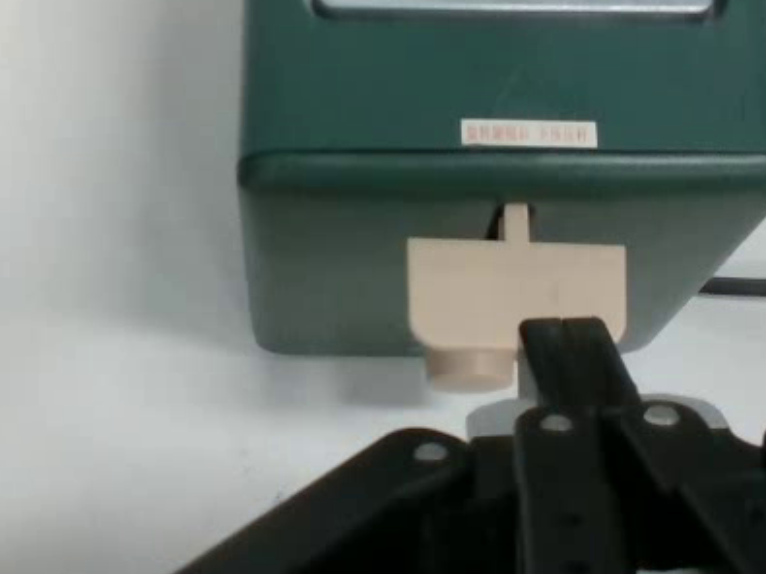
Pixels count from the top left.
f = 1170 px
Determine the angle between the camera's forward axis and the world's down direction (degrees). 19
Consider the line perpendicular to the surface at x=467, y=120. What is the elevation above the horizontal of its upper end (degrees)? 89
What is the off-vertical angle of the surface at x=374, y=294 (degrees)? 1
